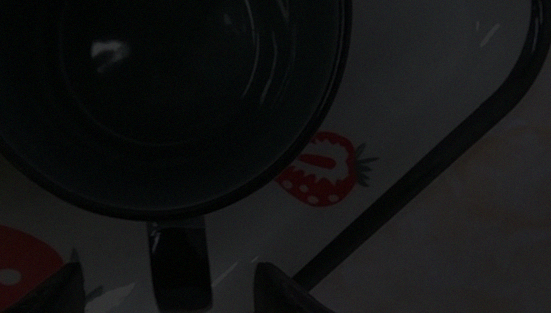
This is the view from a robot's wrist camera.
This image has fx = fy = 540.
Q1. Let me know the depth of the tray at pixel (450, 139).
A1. 9.0 inches

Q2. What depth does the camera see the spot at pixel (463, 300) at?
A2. 9.8 inches

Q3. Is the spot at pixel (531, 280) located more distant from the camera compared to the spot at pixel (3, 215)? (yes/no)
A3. Yes

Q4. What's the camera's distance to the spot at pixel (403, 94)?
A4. 8.9 inches

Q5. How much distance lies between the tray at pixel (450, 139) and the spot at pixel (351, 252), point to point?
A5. 2.3 inches

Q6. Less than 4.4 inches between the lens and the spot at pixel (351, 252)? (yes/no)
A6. No

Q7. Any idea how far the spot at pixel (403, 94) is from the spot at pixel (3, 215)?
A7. 6.6 inches

